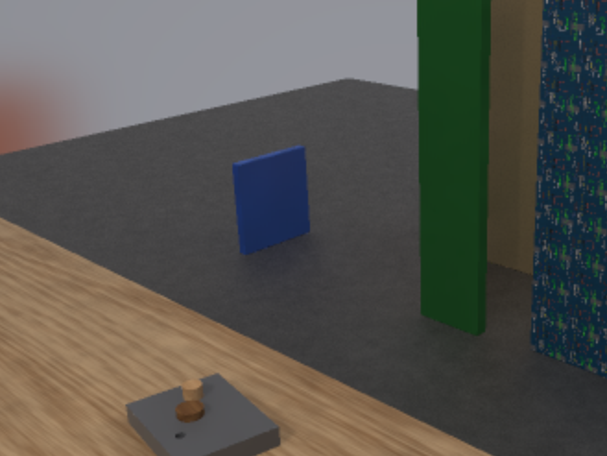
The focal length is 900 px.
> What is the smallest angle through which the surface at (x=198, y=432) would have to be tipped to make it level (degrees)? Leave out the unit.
0
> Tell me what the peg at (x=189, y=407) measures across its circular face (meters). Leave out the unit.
0.026
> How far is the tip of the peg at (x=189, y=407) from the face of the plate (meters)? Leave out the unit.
0.008
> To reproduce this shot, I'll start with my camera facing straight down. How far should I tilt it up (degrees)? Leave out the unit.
70
